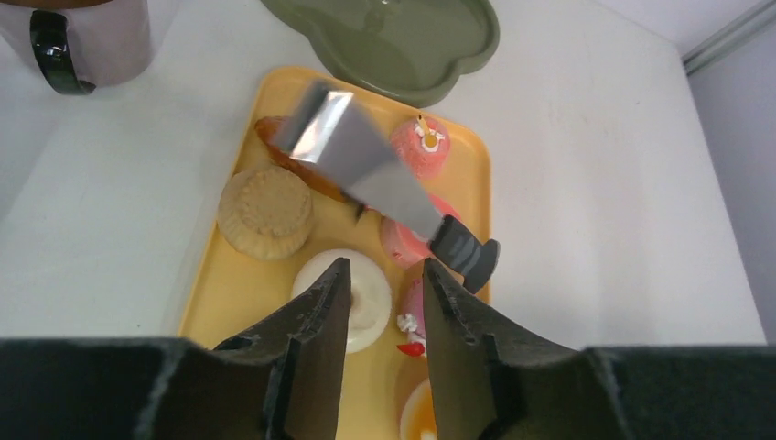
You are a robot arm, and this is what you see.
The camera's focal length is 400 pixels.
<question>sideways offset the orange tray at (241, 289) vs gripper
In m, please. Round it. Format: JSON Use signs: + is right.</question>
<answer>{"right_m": -0.10}</answer>
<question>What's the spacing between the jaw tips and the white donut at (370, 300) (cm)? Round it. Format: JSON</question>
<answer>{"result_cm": 12}</answer>
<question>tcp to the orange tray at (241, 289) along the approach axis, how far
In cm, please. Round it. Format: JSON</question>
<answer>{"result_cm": 5}</answer>
